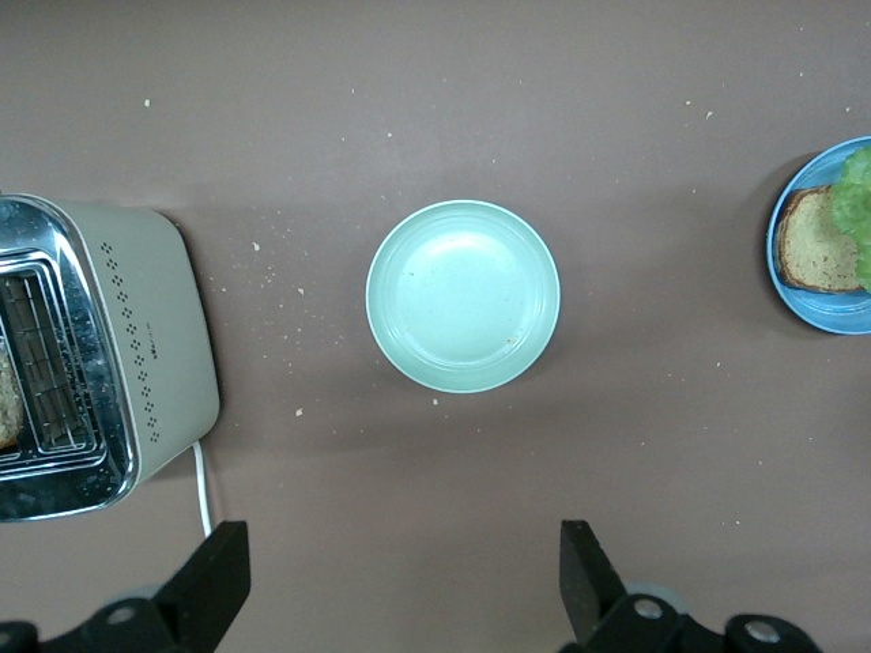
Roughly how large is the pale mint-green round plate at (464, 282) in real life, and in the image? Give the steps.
Actual size ≈ 19.9 cm
Edges: (463, 200), (463, 392)
Size in the image = 392 - 200 = 192 px
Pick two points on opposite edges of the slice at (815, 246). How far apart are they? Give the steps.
Actual size ≈ 10.5 cm
Edges: (809, 189), (820, 292)
Size in the image = sqrt((820 - 809)^2 + (292 - 189)^2) = 104 px
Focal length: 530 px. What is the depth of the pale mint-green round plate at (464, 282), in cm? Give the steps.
Depth = focal length * actual size / size in the image = 530 * 19.9 / 192 = 54.9 cm
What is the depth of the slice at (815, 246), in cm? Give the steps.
Depth = focal length * actual size / size in the image = 530 * 10.5 / 104 = 53.5 cm
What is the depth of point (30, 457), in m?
0.403
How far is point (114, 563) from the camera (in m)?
0.615
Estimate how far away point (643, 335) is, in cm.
56.9
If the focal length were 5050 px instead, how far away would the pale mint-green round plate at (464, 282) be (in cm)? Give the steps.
Depth = focal length * actual size / size in the image = 5050 * 19.9 / 192 = 523.4 cm
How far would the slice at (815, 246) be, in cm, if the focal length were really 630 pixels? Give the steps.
Depth = focal length * actual size / size in the image = 630 * 10.5 / 104 = 63.6 cm
